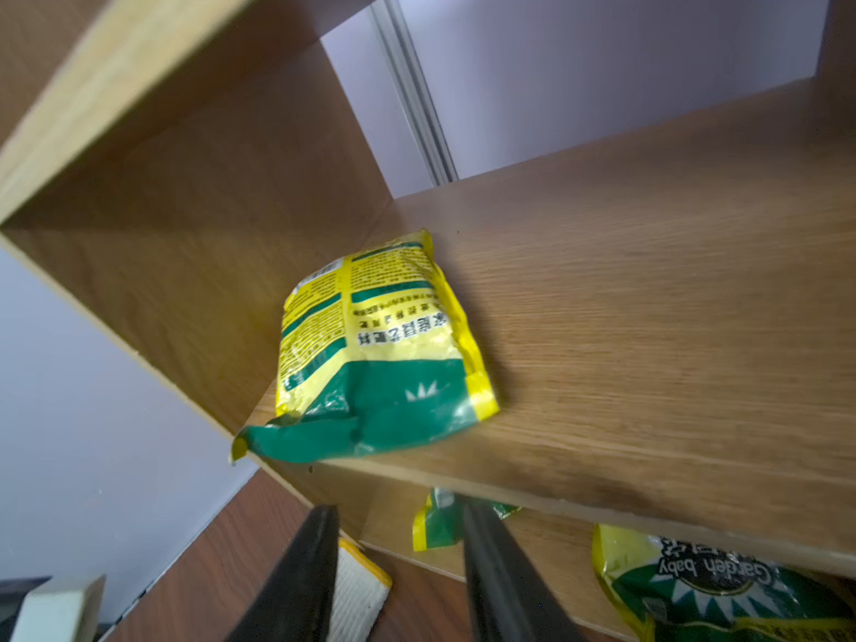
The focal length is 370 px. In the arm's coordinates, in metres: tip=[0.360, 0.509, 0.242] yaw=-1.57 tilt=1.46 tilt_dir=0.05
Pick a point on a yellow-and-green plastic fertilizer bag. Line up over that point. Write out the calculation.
Yellow-and-green plastic fertilizer bag: at (384, 383)
Spot straight below the gripper: (453, 604)
Error right in the picture ≈ -0.015 m
Error up in the picture ≈ 0.084 m
Picture right, in the arm's axes = (cos(yaw), sin(yaw)) = (cos(-1.57), sin(-1.57)) = (0.001, -1.000)
Picture up, in the arm's axes = (-sin(yaw), cos(yaw)) = (1.000, 0.001)
Move = error right * picture right + error up * picture up = -0.015 * (0.001, -1.000) + 0.084 * (1.000, 0.001) = (0.084, 0.015) m
New position = tip + move = (0.360, 0.509) + (0.084, 0.015) = (0.444, 0.524) m
Length of the move = sqrt(0.084^2 + 0.015^2) = 0.085 m
Lined up to begin with (within 0.02 m)? 0.085 >= 0.02, so no
